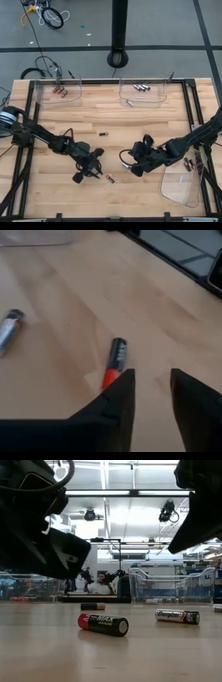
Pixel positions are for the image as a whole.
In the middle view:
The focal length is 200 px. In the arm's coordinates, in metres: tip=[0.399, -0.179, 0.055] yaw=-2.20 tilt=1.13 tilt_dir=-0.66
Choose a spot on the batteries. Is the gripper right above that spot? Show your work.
Batteries: pixel (114, 360)
Going straight down, the gripper lands at: (142, 417)
Offset right in the image ≈ -0.022 m
Offset up in the image ≈ 0.039 m
Image right, in the arm's axes = (cos(yaw), sin(yaw)) = (cos(-2.20), sin(-2.20)) = (-0.589, -0.808)
Image up, in the arm's axes = (-sin(yaw), cos(yaw)) = (0.808, -0.589)
Move = offset right × image right + offset up × image up = -0.022 × (-0.589, -0.808) + 0.039 × (0.808, -0.589) = (0.044, -0.005) m
Goal = tip + move = (0.399, -0.179) + (0.044, -0.005) = (0.443, -0.184) m
Distance to move = √(0.044² + (-0.005)²) = 0.044 m
Lined up (within 0.02 m)? 0.044 ≥ 0.02, so no
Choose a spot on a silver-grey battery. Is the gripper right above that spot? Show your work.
Silver-grey battery: pixel (3, 333)
Going straight down, the gripper lands at: (142, 417)
Offset right in the image ≈ -0.120 m
Offset up in the image ≈ 0.063 m
Image right, in the arm's axes = (cos(yaw), sin(yaw)) = (cos(-2.20), sin(-2.20)) = (-0.589, -0.808)
Image up, in the arm's axes = (-sin(yaw), cos(yaw)) = (0.808, -0.589)
Move = offset right × image right + offset up × image up = -0.120 × (-0.589, -0.808) + 0.063 × (0.808, -0.589) = (0.122, 0.060) m
Goal = tip + move = (0.399, -0.179) + (0.122, 0.060) = (0.521, -0.119) m
Distance to move = √(0.122² + 0.060²) = 0.136 m
Lined up (within 0.02 m)? 0.136 ≥ 0.02, so no
